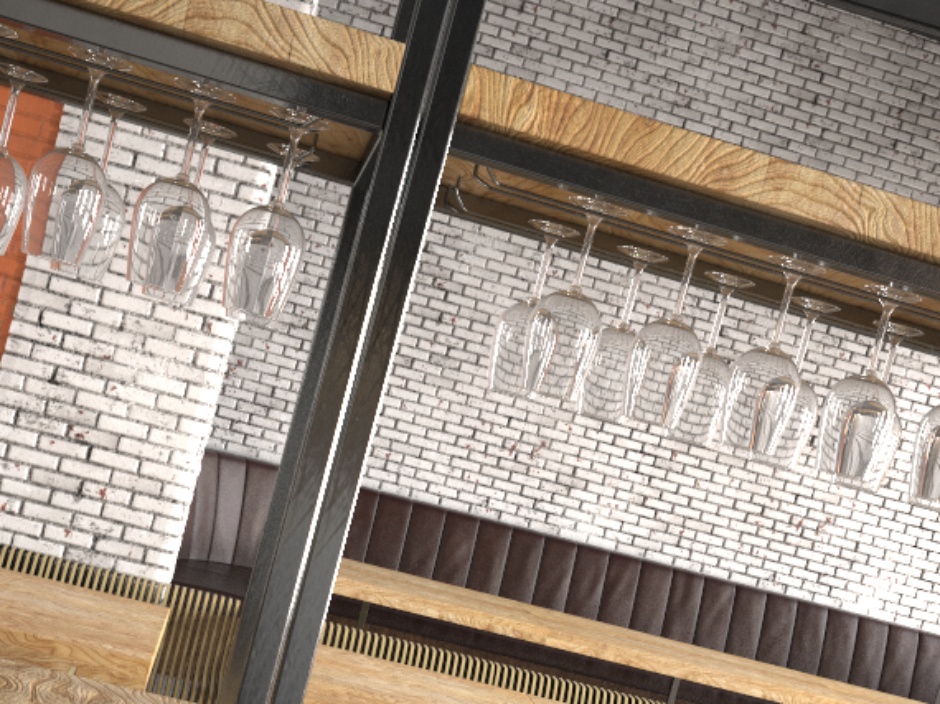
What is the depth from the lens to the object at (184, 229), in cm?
220.4
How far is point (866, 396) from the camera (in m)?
2.022
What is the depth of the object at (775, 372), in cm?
205.0
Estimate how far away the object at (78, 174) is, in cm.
190.1
